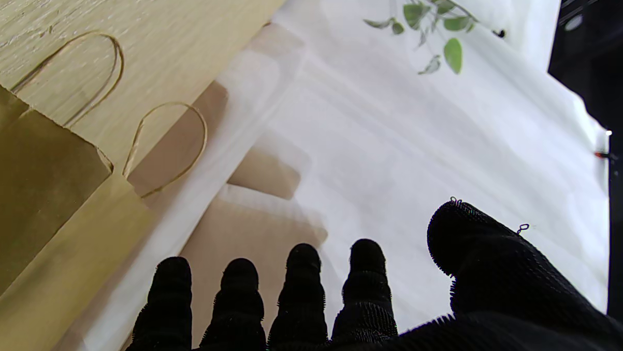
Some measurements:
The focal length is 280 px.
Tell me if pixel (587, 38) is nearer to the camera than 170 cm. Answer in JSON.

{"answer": false}

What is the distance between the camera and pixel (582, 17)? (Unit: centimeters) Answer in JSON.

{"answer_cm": 360.0}

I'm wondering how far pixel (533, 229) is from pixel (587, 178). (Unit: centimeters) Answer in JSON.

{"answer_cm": 32.1}

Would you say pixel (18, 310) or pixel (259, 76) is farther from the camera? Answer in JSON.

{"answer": "pixel (259, 76)"}

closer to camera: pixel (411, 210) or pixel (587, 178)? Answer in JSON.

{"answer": "pixel (411, 210)"}

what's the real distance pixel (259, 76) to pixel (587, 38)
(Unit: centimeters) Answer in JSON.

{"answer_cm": 459.1}

